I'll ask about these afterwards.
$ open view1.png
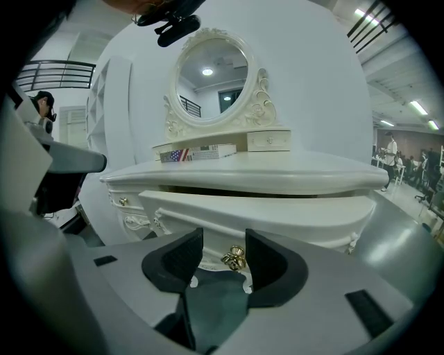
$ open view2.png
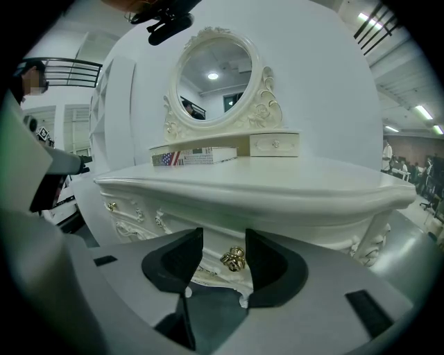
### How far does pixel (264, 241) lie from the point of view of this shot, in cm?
Pixel (264, 241) lies at roughly 7.0 cm from the camera.

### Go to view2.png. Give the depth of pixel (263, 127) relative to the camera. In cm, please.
From the lens, pixel (263, 127) is about 41.3 cm away.

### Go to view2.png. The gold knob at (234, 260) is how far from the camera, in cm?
The depth at the gold knob at (234, 260) is 9.5 cm.

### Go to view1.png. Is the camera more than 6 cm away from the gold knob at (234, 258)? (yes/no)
Yes.

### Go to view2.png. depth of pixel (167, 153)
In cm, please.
Measured from the camera, pixel (167, 153) is 27.4 cm away.

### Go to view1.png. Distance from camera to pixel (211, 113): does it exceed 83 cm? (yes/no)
No.

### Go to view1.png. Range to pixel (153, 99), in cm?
The depth at pixel (153, 99) is 58.3 cm.

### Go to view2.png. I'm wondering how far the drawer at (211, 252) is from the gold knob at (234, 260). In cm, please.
The 3D distance between the gold knob at (234, 260) and the drawer at (211, 252) comes to 3.5 cm.

